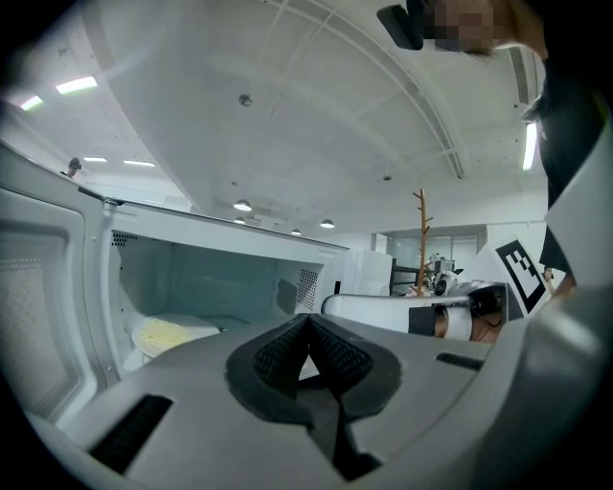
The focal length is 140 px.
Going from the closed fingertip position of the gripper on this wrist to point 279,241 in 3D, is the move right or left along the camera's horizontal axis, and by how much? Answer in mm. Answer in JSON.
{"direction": "left", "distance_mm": 41}

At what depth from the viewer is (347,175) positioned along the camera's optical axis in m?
3.654

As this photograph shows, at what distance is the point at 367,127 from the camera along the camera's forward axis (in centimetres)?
218.7

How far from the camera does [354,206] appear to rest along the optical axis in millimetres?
5074

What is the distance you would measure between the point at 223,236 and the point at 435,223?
434.6cm

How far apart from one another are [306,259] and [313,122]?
10.279 ft

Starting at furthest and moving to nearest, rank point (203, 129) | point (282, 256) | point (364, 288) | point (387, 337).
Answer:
point (203, 129)
point (364, 288)
point (282, 256)
point (387, 337)

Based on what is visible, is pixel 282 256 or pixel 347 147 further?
pixel 347 147

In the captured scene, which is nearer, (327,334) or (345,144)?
(327,334)

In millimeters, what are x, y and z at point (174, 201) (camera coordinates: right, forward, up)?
(-4340, 3734, 1438)

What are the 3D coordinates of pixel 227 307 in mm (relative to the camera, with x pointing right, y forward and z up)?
(-215, 352, -174)

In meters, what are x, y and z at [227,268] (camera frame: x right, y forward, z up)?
(-0.216, 0.369, -0.066)

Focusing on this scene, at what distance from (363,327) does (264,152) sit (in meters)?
3.884

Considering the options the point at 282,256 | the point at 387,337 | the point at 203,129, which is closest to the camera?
the point at 387,337

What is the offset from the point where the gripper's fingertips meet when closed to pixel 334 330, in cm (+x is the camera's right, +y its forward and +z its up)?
(0.9, -3.2, 0.2)

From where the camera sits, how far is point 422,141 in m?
2.044

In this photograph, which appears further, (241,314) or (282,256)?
(241,314)

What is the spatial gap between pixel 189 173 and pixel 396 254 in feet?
21.134

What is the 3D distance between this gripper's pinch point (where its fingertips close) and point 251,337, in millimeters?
56

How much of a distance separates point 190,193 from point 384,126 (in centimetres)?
461.2

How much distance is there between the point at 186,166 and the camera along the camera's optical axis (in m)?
2.244

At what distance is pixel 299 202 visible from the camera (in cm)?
512.7

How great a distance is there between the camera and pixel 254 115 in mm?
2095

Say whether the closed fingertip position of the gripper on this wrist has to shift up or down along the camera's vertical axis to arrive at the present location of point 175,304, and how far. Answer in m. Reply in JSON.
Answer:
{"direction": "down", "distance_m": 0.104}

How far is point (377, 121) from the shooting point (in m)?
1.988

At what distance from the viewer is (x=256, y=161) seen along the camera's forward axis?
3327 millimetres

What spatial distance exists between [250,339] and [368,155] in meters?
3.789
